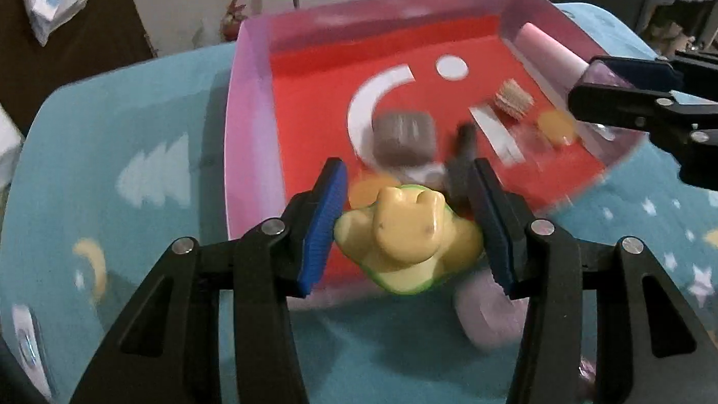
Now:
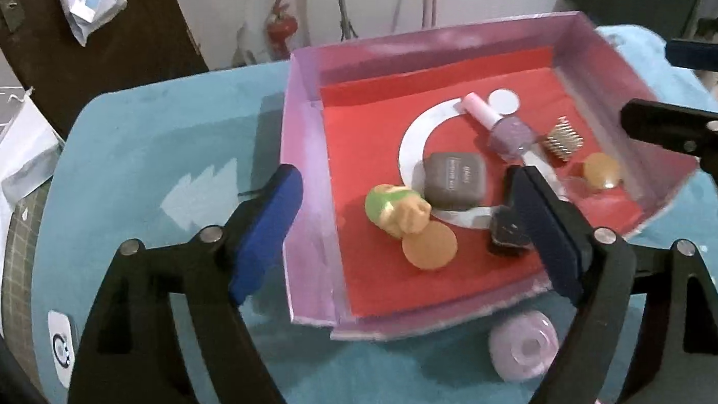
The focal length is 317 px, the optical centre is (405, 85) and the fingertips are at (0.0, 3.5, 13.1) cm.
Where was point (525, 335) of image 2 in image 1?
[493, 293]
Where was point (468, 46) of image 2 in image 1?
[415, 16]
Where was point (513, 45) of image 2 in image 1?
[460, 14]
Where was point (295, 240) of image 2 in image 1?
[240, 204]
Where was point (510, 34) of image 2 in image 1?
[457, 3]
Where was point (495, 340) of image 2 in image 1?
[461, 297]
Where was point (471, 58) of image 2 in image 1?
[418, 27]
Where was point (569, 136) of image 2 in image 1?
[520, 96]
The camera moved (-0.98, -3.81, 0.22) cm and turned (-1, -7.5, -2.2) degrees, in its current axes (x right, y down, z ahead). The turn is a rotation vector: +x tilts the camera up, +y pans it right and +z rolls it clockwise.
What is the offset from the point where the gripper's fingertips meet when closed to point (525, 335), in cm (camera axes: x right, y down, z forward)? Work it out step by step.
Same point in image 1: (493, 293)
Lens distortion: too large to triangulate
Estimated depth ≈ 14.4 cm
Right of the camera ≈ 7.6 cm
Down from the camera ≈ 16.0 cm
From the fingertips = (right, down, depth) - fingertips = (7.6, 16.0, 14.4) - (0.0, 3.5, 13.1) = (7.6, 12.5, 1.3) cm
Between the fingers? no
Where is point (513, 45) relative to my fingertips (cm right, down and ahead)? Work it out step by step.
Same point in image 1: (460, 14)
Lens distortion: small
Without the rotation = (460, 14) rotated by (1, 7.5, 2.2) degrees = (507, 9)
Parallax in y = 9 - 45 = -36 px
Pixels from centre = 9 - 85 = -76 px
Depth = (focal length × move down - pixels from centre × move ahead) / parallax = (317 × (-3.81) - (-76) × 0.22) / (-36) = (-1207.77 - (-16.72)) / (-36) = -1191.05 / (-36) = 33.1 cm
Right of the camera ≈ 11.8 cm
Down from the camera ≈ -4.3 cm
From the fingertips = (right, down, depth) - fingertips = (11.8, -4.3, 33.1) - (0.0, 3.5, 13.1) = (11.8, -7.8, 20.0) cm
Between the fingers? no
